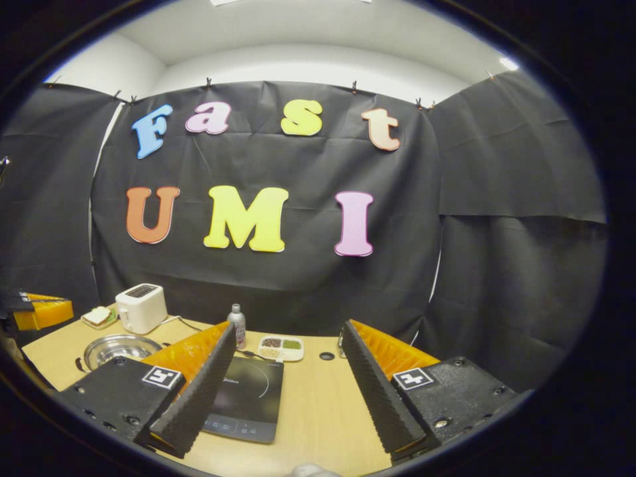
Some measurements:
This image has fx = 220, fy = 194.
So how far away from us is the induction cooktop @ <250, 397> in this picture (cm)? -> 34.6 cm
Checking: how far is the spot at <231, 194> from the toaster @ <141, 308> (cm)? -> 62.8 cm
For this image, determine the depth of the toaster @ <141, 308>. (Unit: cm) -> 52.5 cm
Taking depth into account, what's the distance between the spot at <320, 91> and the induction cooktop @ <250, 397> (cm)? -> 147.3 cm
In terms of distance from the camera, does the spot at <405, 264> exceed the spot at <334, 348>? -> yes
What's the camera's distance to the spot at <275, 83> (cm)? -> 87.8 cm
Compute the depth of the spot at <360, 244> in camera coordinates. (Unit: cm) -> 85.1 cm
what is distance of the spot at <320, 91> to the camera
(Unit: cm) -> 92.5 cm
